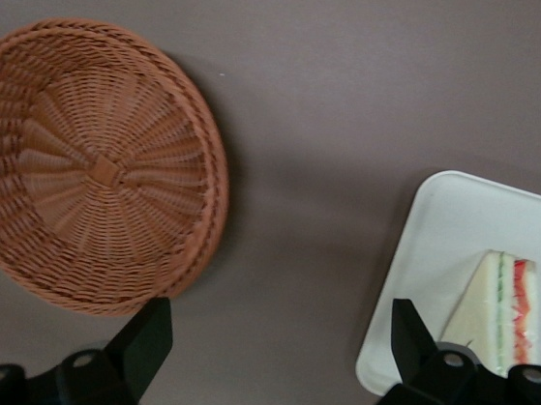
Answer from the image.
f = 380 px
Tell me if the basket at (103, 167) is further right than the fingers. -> No
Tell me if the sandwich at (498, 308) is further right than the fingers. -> Yes
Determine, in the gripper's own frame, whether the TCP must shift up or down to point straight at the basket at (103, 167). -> Up
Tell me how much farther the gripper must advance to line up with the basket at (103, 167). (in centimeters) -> 24.8 cm
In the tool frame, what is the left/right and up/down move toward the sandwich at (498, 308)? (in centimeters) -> Right 18.6 cm and down 9.4 cm
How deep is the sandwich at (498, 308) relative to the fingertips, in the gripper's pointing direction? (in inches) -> 6.6 in
